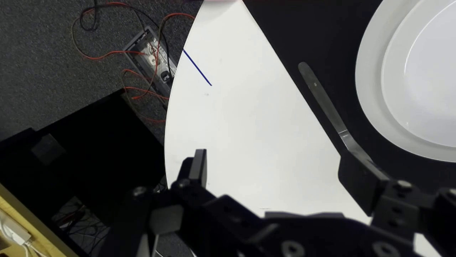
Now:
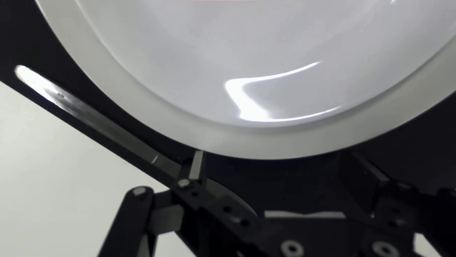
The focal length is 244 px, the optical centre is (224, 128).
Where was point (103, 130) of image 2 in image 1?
[323, 108]
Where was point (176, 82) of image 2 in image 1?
[398, 105]
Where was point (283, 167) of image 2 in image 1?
[410, 159]
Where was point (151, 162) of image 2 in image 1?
[338, 132]
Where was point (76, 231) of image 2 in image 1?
[256, 153]
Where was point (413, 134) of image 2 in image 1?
out of view
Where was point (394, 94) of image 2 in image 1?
out of view
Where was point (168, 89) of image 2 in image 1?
[393, 107]
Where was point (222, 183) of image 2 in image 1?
[370, 156]
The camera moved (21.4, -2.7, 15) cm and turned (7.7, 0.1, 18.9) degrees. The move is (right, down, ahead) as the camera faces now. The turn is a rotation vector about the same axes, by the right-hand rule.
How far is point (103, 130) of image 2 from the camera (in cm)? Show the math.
In image 1: (323, 108)
Lens distortion: small
With the camera's turn undone = (323, 108) rotated by (-7.7, -0.1, -18.9) degrees = (315, 110)
Shift in x = 315 − 103 = 212 px
Pixels from centre = 315 − 224 = 91 px
Depth = (focal length × move right − pixels from centre × move ahead) ÷ shift = (244 × 21.4 − 91 × 15) ÷ 212 = (5221.6 − 1365) ÷ 212 = 3856.6 ÷ 212 = 18.2 cm
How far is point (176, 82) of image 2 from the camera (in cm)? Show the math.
In image 1: (398, 105)
Lens distortion: small
With the camera's turn undone = (398, 105) rotated by (-7.7, -0.1, -18.9) degrees = (383, 83)
Shift in x = 383 − 176 = 207 px
Pixels from centre = 383 − 224 = 159 px
Depth = (focal length × move right − pixels from centre × move ahead) ÷ shift = (244 × 21.4 − 159 × 15) ÷ 207 = (5221.6 − 2385) ÷ 207 = 2836.6 ÷ 207 = 13.7 cm
